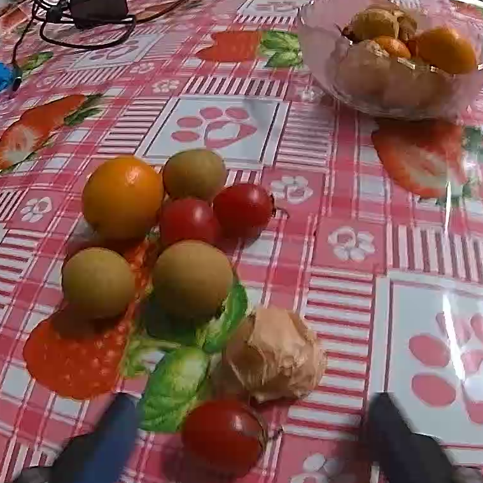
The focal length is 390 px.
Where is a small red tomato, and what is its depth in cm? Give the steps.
Location: (223, 433)
Edges: (190, 412), (260, 458)
Span in pixels = sqrt((260 - 190)^2 + (458 - 412)^2) = 84 px
Actual span: about 2.3 cm
Depth = focal length * actual span / span in pixels = 390 * 2.3 / 84 = 10.7 cm
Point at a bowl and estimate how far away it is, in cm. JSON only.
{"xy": [418, 91], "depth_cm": 17.5}
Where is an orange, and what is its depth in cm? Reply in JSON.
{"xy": [121, 200], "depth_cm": 14.6}
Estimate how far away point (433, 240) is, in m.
0.156
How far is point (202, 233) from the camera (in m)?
0.145
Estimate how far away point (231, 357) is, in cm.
11.5
